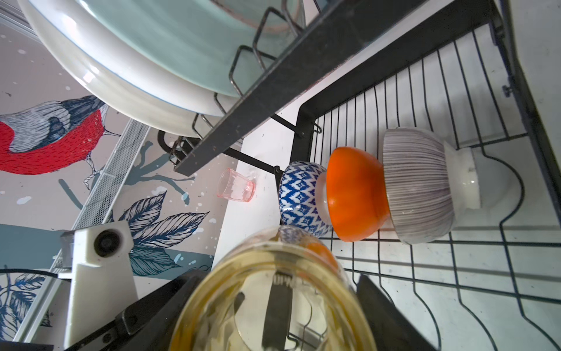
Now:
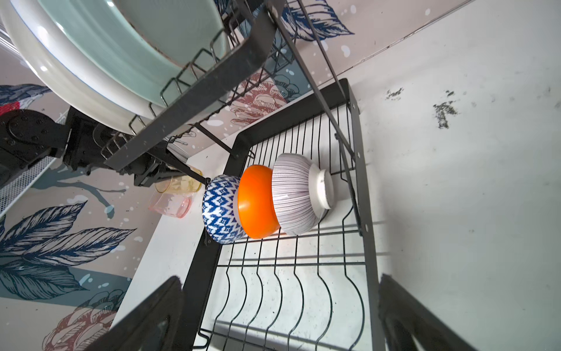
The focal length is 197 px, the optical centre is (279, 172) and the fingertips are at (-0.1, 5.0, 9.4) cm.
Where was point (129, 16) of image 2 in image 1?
out of view
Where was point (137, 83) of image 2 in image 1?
[196, 67]
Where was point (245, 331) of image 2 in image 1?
out of view
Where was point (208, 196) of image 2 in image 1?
[285, 191]
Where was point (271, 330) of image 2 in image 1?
out of view
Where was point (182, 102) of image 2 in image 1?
[267, 83]
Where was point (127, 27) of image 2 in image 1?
out of view
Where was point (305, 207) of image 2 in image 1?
[444, 213]
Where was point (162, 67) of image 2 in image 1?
[226, 32]
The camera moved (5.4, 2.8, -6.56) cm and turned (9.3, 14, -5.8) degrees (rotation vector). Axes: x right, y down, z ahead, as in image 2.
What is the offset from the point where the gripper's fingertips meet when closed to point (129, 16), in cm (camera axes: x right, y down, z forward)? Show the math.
Same point in image 1: out of view, so can't triangulate
Depth: about 15.4 cm
Right of the camera: about -11.9 cm
Down from the camera: about -11.5 cm
Offset = (right, down, depth) - fingertips = (-11.9, -11.5, 15.4) - (-0.1, 5.0, 9.4) = (-11.8, -16.5, 6.0) cm
If I closed now, would that point be between the fingertips? no
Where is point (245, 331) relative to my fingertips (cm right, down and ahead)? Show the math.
Same point in image 1: out of view, so can't triangulate
Depth: about 27.7 cm
Right of the camera: about -4.8 cm
Down from the camera: about 21.0 cm
Offset = (right, down, depth) - fingertips = (-4.8, 21.0, 27.7) - (-0.1, 5.0, 9.4) = (-4.7, 16.0, 18.3) cm
If I closed now, would that point be between the fingertips? no
